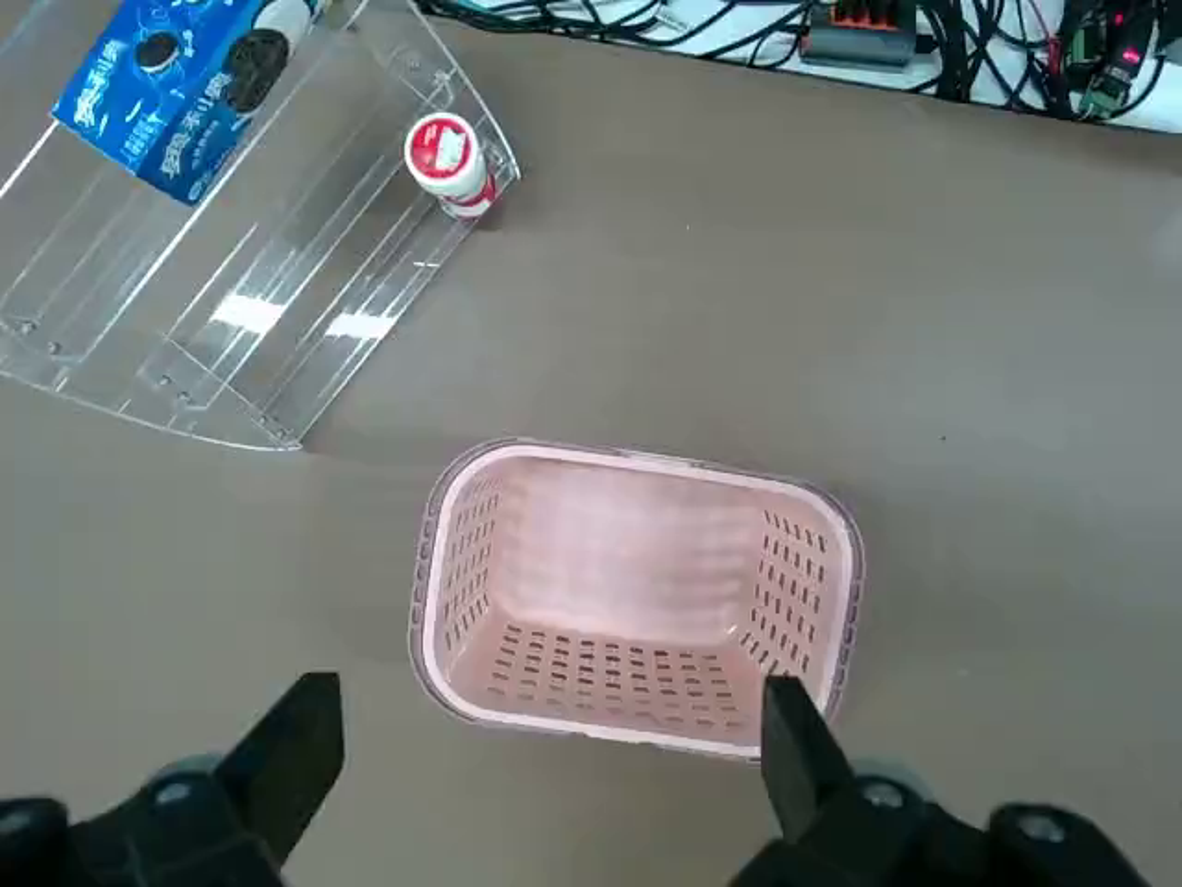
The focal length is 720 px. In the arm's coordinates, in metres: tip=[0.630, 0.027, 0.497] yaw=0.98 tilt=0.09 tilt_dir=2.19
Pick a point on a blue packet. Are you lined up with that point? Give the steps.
Blue packet: at (174, 102)
Going straight down, the gripper lands at: (577, 487)
Error right in the image ≈ -0.211 m
Error up in the image ≈ 0.230 m
Image right, in the arm's axes = (cos(yaw), sin(yaw)) = (cos(0.98), sin(0.98)) = (0.557, 0.830)
Image up, in the arm's axes = (-sin(yaw), cos(yaw)) = (-0.830, 0.557)
Move = error right × image right + error up × image up = -0.211 × (0.557, 0.830) + 0.230 × (-0.830, 0.557) = (-0.308, -0.047) m
New position = tip + move = (0.630, 0.027) + (-0.308, -0.047) = (0.322, -0.020) m
Length of the move = √((-0.308)² + (-0.047)²) = 0.312 m
Lined up (within 0.02 m)? 0.312 ≥ 0.02, so no
